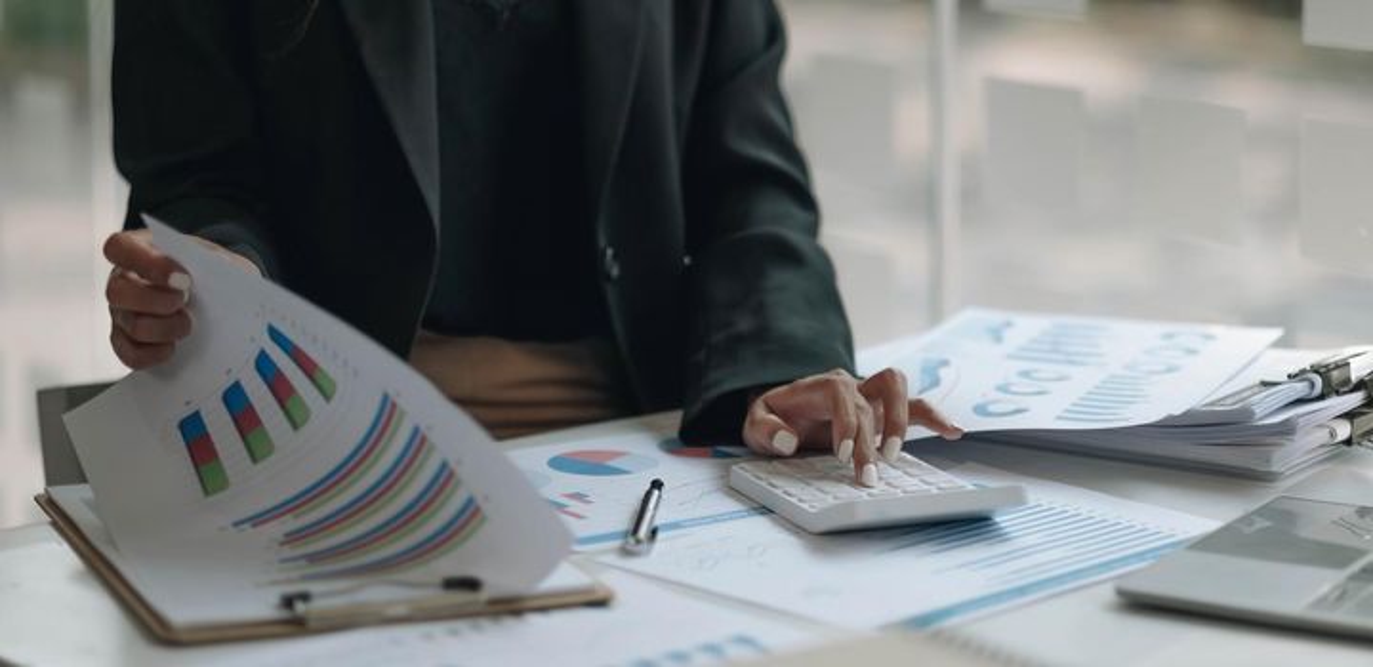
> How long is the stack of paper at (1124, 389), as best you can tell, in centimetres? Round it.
About 30 cm.
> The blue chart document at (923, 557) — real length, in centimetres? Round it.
About 30 cm.
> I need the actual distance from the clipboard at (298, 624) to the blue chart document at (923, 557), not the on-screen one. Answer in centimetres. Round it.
About 32 cm.
